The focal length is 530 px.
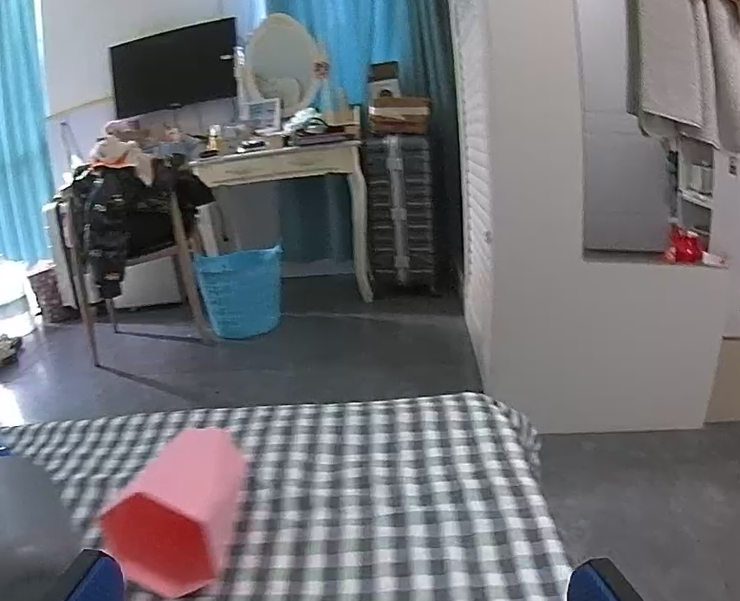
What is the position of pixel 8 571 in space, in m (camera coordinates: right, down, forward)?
(-0.171, 0.118, 0.184)

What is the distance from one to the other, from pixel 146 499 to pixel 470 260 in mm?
1761

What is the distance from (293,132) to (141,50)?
106.1 centimetres

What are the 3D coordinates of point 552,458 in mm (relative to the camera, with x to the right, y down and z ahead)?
(438, 361, 1179)

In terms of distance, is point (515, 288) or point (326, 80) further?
point (326, 80)

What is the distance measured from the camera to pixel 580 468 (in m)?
1.136

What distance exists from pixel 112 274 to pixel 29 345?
3.540ft

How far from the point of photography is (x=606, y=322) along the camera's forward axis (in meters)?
1.138

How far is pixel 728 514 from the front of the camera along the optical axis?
91.3 centimetres

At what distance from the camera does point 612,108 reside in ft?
3.346

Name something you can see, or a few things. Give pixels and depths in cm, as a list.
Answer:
- cup [176, 524]: 22.5 cm

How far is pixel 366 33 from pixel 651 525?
238.3cm

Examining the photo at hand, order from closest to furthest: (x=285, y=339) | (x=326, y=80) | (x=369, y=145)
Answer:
(x=285, y=339) < (x=369, y=145) < (x=326, y=80)

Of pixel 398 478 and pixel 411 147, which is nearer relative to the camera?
pixel 398 478

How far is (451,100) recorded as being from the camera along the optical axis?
237.5 cm

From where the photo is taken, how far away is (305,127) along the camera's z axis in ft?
7.387

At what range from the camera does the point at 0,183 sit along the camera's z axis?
2.876m

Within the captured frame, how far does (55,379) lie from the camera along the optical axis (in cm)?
183.1
